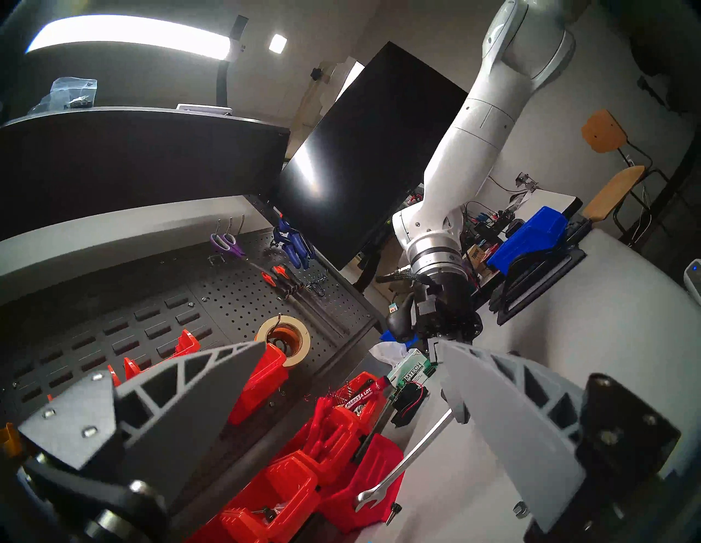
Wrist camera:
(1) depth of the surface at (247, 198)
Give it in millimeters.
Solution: 1074
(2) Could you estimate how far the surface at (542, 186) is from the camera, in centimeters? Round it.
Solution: 196
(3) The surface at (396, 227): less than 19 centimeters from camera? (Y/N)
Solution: N.
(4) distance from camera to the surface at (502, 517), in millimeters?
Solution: 183
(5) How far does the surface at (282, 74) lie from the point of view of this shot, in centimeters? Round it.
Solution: 202
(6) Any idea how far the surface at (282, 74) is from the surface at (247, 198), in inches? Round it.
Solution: 65
